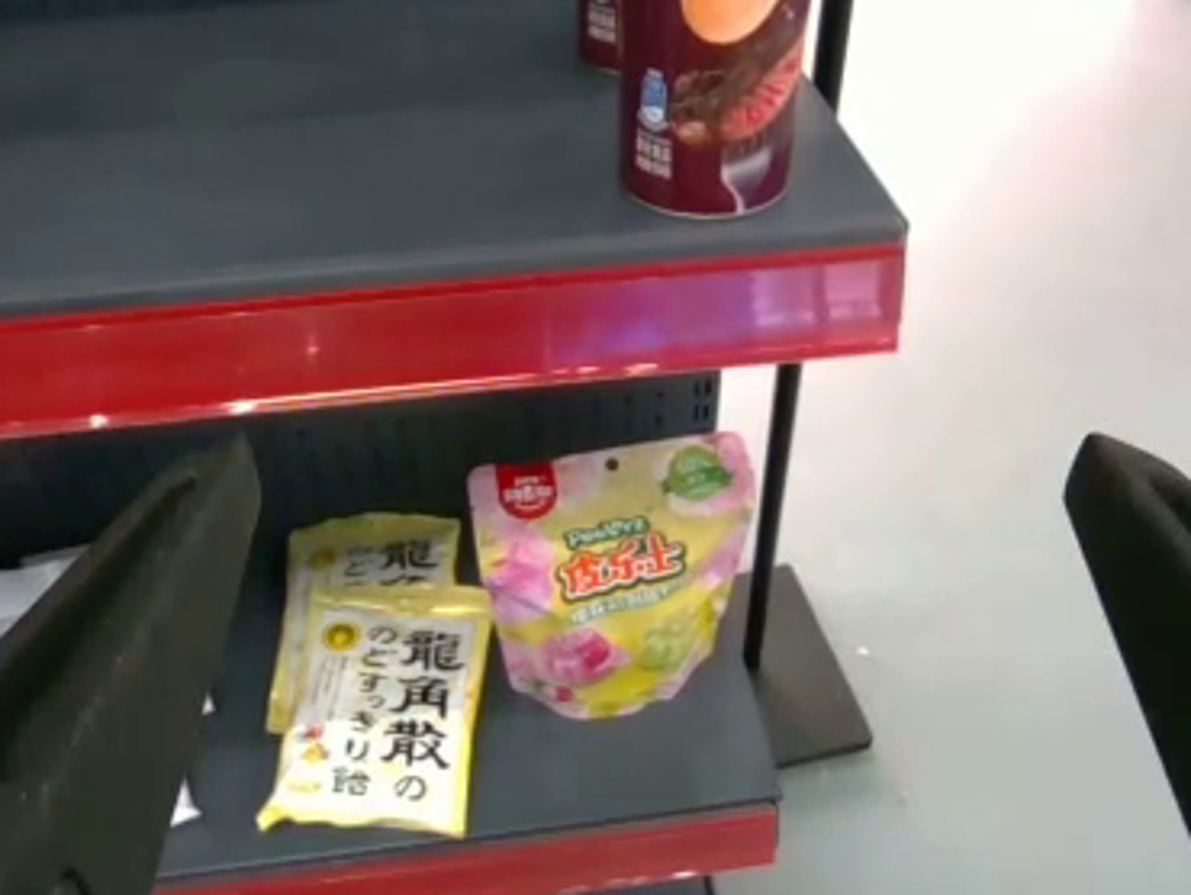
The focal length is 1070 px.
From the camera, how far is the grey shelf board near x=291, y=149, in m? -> 0.45
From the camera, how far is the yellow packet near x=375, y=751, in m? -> 0.71
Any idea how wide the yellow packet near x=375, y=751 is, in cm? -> 12
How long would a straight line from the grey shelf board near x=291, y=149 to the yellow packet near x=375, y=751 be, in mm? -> 405
